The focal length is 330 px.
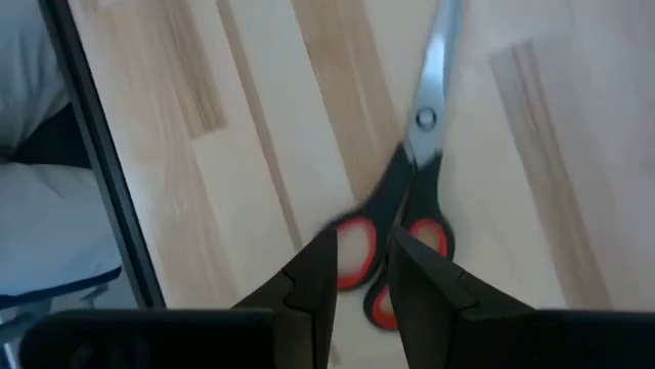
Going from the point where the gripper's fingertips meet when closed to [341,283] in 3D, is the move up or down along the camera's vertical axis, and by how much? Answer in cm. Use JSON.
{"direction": "down", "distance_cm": 3.7}

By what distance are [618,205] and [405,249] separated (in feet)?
0.482

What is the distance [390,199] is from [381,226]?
0.016m

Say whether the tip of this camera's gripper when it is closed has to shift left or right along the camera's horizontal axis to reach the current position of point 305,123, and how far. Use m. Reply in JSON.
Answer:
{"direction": "left", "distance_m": 0.024}

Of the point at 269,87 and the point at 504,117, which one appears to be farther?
the point at 269,87

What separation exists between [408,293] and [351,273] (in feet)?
0.354

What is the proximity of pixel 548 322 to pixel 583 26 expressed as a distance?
185 mm

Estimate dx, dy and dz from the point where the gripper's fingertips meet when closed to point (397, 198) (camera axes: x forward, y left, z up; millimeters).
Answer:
(67, -26, 12)

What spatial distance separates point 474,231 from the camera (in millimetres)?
178

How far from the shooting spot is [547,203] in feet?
0.557

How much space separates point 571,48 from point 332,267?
0.558ft

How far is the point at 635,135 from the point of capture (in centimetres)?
16.0

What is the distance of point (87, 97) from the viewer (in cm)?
21.9

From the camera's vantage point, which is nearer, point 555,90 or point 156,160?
point 555,90

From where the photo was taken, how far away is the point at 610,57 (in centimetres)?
16.0

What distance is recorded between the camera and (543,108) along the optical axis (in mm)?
167

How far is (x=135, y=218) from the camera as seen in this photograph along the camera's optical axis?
0.220m

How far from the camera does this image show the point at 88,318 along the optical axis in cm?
3.4

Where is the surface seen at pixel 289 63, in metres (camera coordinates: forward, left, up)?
(0.192, 0.023, 0.071)

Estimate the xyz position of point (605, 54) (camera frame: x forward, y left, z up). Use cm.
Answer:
(16.0, -13.5, 6.4)

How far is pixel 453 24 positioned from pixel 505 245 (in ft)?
0.391

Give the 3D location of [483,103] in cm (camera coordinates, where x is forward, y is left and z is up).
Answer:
(17.3, -8.1, 4.3)

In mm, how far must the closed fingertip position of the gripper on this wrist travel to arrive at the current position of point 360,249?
78

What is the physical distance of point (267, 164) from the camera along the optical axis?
0.199 m

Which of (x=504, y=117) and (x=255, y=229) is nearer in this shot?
(x=504, y=117)
